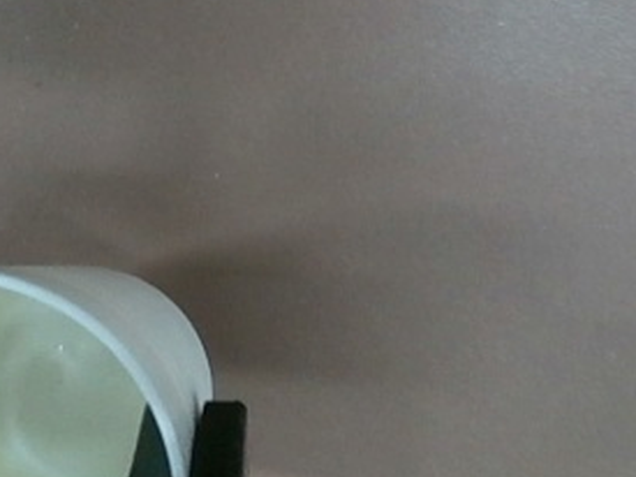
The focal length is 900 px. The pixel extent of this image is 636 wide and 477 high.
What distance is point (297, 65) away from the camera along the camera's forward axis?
0.710 feet

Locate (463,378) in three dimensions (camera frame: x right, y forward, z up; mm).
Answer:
(36, 236, -35)

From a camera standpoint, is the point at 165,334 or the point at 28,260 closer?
the point at 165,334

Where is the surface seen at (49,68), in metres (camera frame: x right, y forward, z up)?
(-0.068, 0.218, 0.043)

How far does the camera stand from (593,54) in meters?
0.214

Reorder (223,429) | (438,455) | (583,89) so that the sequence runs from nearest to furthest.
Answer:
1. (223,429)
2. (583,89)
3. (438,455)

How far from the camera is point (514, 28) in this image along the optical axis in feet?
0.699

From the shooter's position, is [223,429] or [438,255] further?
[438,255]

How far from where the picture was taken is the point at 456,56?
215 mm

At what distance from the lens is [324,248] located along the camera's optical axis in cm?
22.8

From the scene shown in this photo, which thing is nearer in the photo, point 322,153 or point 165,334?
point 165,334

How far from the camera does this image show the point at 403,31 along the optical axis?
0.214 m

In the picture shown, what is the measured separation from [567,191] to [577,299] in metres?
0.028

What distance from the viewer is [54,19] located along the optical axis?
0.215 metres

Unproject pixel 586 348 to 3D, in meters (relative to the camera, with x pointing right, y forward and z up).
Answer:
(0.066, 0.233, -0.027)

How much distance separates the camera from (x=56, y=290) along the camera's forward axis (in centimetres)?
14.7

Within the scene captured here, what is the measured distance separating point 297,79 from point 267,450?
9.7 cm

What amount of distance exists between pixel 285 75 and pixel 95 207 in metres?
0.059

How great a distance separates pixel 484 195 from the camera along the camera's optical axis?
0.224 metres

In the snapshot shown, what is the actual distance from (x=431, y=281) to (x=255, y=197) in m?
0.049

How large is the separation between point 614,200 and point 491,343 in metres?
0.047

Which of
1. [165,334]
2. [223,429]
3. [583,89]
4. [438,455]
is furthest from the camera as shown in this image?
[438,455]

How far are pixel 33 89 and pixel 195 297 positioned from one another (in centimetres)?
6.7
